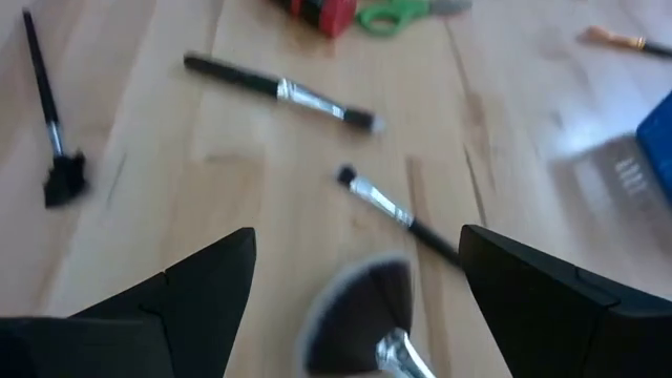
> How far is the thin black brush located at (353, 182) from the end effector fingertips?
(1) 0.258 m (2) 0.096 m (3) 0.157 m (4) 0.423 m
2
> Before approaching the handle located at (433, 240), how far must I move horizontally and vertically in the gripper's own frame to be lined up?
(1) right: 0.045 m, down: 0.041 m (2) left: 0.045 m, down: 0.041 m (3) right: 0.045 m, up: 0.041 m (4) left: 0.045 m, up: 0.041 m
1
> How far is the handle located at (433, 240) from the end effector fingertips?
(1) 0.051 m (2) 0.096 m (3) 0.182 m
2
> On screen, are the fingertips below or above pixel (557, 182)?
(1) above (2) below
2
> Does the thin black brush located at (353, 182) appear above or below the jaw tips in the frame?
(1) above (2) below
1
